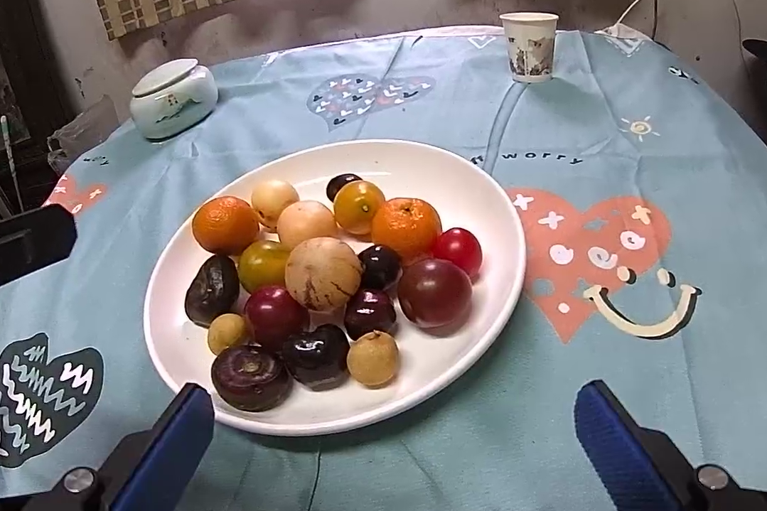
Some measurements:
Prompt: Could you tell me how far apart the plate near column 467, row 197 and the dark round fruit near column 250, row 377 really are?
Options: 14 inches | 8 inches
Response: 8 inches

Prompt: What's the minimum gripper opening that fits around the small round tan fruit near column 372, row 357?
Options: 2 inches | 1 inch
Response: 1 inch

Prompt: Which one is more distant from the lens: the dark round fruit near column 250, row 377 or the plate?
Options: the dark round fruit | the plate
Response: the plate

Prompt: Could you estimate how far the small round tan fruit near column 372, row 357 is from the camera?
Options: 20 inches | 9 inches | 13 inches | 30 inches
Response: 9 inches

